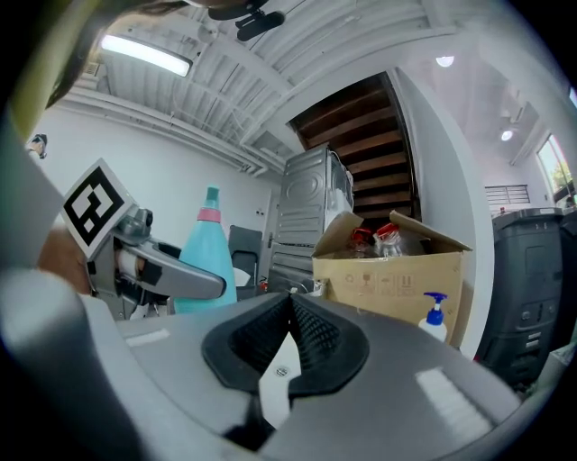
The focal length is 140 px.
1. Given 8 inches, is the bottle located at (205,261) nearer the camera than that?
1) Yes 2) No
1)
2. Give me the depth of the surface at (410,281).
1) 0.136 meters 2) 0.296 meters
2)
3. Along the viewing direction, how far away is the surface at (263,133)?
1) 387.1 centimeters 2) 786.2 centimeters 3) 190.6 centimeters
3)
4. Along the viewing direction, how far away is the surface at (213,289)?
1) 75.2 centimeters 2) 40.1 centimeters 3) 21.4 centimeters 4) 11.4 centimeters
4)
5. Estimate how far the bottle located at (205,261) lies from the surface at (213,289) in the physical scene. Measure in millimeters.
30 millimeters
